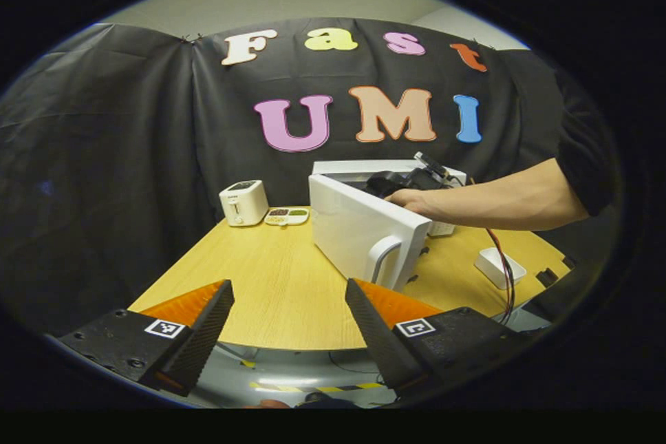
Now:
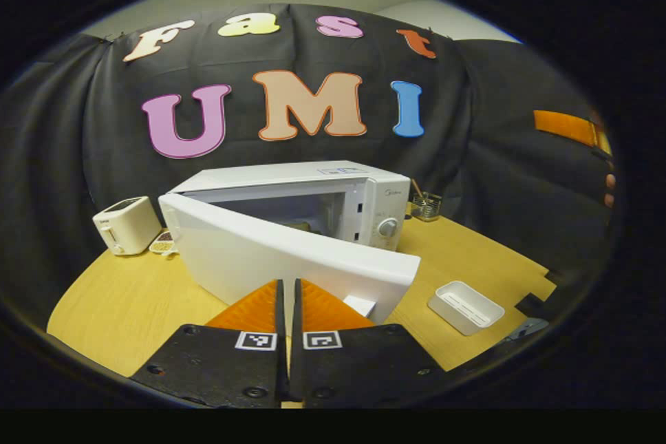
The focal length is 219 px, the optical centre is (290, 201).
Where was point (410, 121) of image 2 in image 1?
[470, 129]
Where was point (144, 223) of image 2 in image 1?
[260, 201]
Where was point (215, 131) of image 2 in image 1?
[320, 132]
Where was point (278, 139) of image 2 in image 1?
[371, 141]
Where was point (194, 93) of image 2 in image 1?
[301, 101]
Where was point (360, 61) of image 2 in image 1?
[428, 77]
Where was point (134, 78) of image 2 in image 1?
[238, 81]
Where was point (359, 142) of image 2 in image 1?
[430, 146]
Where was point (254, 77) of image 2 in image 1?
[350, 91]
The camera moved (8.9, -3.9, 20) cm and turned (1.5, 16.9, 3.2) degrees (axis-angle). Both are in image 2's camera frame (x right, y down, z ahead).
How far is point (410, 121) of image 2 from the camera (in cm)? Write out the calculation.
Match in image 1: (470, 129)
Lens distortion: too large to triangulate
Depth by eye ≈ 70.3 cm
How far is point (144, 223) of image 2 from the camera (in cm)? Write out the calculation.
Match in image 1: (260, 201)
Lens distortion: too large to triangulate
Depth by eye ≈ 53.8 cm
